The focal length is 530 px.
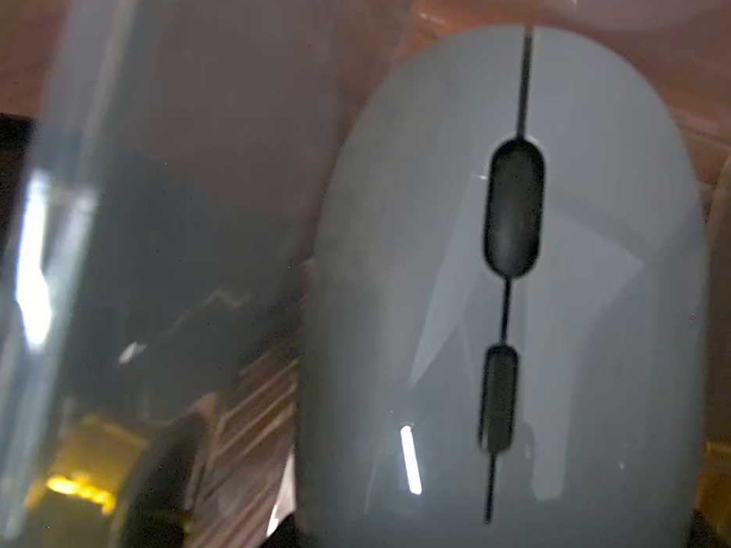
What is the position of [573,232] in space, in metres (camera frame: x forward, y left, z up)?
(0.068, -0.028, 0.005)

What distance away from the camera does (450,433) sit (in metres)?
0.071

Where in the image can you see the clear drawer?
(12, 390)

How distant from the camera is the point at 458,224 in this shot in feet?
0.235

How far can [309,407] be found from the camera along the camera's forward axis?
84mm

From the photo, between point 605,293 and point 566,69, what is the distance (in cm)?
3.2

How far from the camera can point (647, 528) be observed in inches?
2.72

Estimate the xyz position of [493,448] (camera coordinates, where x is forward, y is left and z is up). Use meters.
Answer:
(0.069, -0.017, -0.022)

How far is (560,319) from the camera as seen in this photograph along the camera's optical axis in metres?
0.067

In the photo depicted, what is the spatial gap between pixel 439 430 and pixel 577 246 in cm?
3.0

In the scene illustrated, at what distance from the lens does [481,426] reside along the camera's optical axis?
0.070 meters

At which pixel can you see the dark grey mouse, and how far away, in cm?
[504, 308], 6.9 cm

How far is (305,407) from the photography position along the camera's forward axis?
0.086m

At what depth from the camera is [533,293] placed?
0.223ft

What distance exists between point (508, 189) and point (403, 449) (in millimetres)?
36
